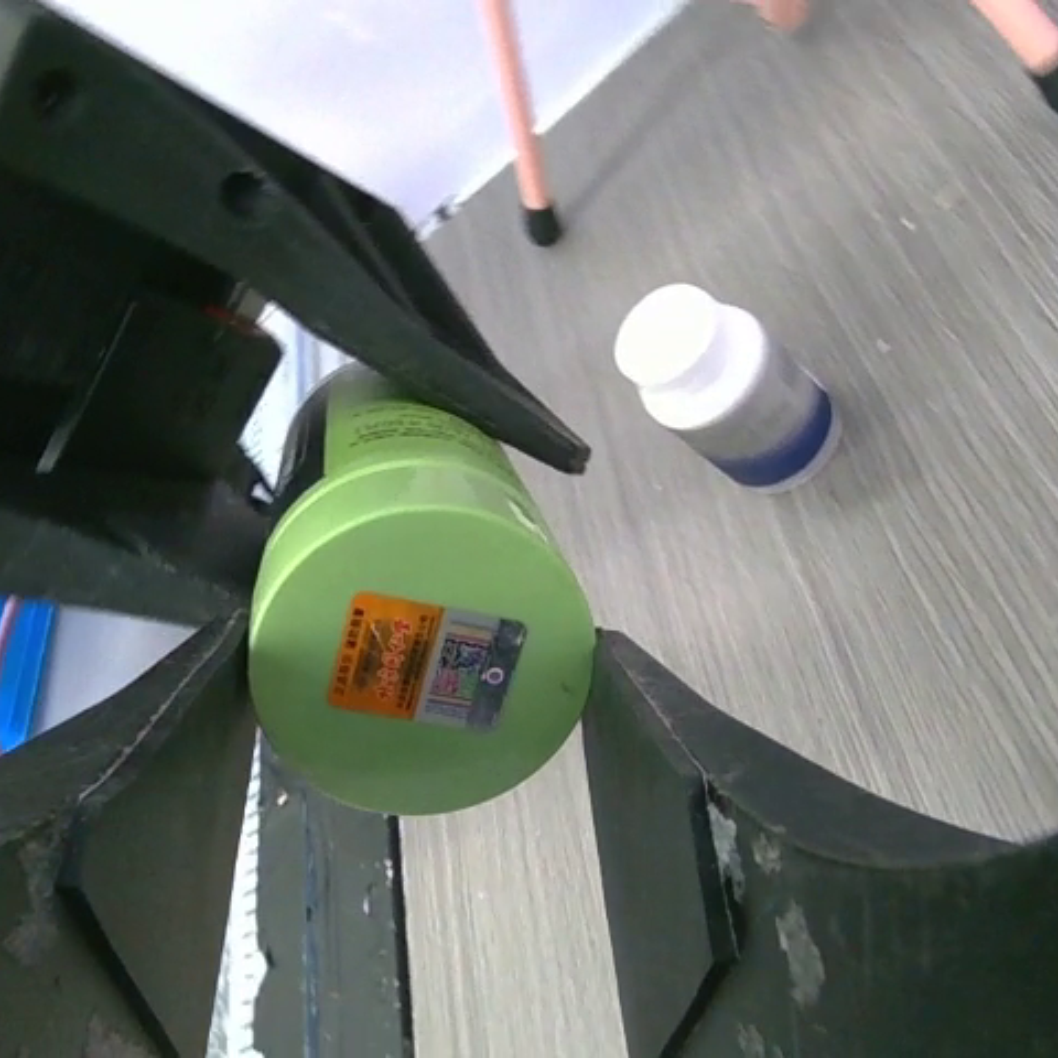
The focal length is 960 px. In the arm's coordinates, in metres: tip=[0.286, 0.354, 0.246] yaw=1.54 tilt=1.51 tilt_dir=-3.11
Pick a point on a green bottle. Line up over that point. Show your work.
Green bottle: pixel (419, 627)
Going straight down, the gripper lands at: (415, 639)
Offset right in the image ≈ 0.012 m
Offset up in the image ≈ -0.007 m
Image right, in the arm's axes = (cos(yaw), sin(yaw)) = (cos(1.54), sin(1.54)) = (0.031, 1.000)
Image up, in the arm's axes = (-sin(yaw), cos(yaw)) = (-1.000, 0.031)
Move = offset right × image right + offset up × image up = 0.012 × (0.031, 1.000) + (-0.007) × (-1.000, 0.031) = (0.007, 0.012) m
Goal = tip + move = (0.286, 0.354) + (0.007, 0.012) = (0.293, 0.366) m
Distance to move = √(0.007² + 0.012²) = 0.014 m
Lined up to begin with (within 0.02 m)? 0.014 < 0.02, so yes
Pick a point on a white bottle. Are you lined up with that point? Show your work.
White bottle: pixel (724, 391)
Going straight down, the gripper lands at: (415, 639)
Offset right in the image ≈ -0.001 m
Offset up in the image ≈ 0.162 m
Image right, in the arm's axes = (cos(yaw), sin(yaw)) = (cos(1.54), sin(1.54)) = (0.031, 1.000)
Image up, in the arm's axes = (-sin(yaw), cos(yaw)) = (-1.000, 0.031)
Move = offset right × image right + offset up × image up = -0.001 × (0.031, 1.000) + 0.162 × (-1.000, 0.031) = (-0.162, 0.004) m
Goal = tip + move = (0.286, 0.354) + (-0.162, 0.004) = (0.124, 0.358) m
Distance to move = √((-0.162)² + 0.004²) = 0.162 m
Lined up (within 0.02 m)? 0.162 ≥ 0.02, so no
